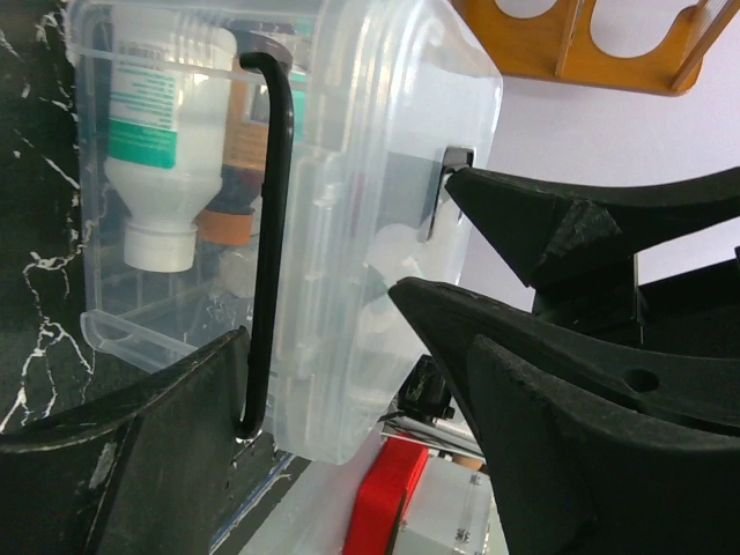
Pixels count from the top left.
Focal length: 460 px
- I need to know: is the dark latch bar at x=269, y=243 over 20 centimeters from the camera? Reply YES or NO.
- NO
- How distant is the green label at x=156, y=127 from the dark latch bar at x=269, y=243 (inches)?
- Around 3.4 inches.
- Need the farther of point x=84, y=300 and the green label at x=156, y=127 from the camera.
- Point x=84, y=300, I'd say.
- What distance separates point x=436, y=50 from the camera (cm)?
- Roughly 14.4 centimeters.
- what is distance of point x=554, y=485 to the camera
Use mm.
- It's roughly 75 millimeters from the lens.
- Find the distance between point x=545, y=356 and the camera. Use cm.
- The camera is 14.1 centimeters from point x=545, y=356.
